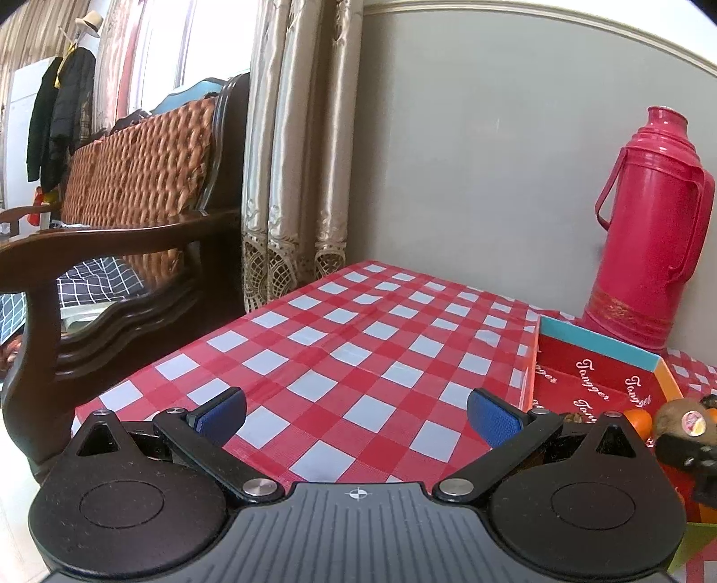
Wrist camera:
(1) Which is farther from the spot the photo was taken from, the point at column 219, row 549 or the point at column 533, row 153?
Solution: That's the point at column 533, row 153.
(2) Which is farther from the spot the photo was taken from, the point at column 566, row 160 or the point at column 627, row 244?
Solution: That's the point at column 566, row 160.
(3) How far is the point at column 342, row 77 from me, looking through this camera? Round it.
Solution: Its depth is about 50 cm.
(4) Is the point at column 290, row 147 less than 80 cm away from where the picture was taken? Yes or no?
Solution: yes
